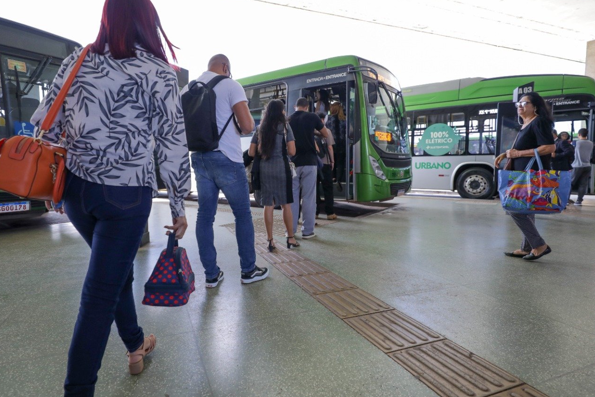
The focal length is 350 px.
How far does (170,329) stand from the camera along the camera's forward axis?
7.52 feet

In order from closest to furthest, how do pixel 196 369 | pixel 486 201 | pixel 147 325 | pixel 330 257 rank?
pixel 196 369 → pixel 147 325 → pixel 330 257 → pixel 486 201

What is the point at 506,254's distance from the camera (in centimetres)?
420

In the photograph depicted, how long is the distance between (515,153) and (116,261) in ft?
13.1

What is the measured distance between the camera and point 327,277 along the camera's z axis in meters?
3.38

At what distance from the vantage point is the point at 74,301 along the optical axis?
2680 millimetres

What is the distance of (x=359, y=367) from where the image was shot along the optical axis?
1935 millimetres

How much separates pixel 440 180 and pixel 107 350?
1010 centimetres

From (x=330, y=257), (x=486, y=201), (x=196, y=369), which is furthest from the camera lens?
(x=486, y=201)

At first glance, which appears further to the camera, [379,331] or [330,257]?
[330,257]

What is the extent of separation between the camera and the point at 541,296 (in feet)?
9.82

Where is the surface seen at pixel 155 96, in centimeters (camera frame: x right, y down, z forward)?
(-58, -42, 140)

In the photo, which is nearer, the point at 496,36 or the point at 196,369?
the point at 196,369

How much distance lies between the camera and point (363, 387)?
1.77 m

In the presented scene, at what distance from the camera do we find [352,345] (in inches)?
84.8

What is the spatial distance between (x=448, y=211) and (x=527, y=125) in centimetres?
407

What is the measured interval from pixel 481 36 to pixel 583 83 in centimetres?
730

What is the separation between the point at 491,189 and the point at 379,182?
4471mm

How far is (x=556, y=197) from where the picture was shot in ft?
12.1

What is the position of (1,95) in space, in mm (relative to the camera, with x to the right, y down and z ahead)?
(-4544, -1571, 5072)

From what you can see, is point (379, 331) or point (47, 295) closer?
point (379, 331)

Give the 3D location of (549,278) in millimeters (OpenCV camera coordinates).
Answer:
(2296, 726, 3454)

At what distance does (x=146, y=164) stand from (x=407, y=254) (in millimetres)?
3489
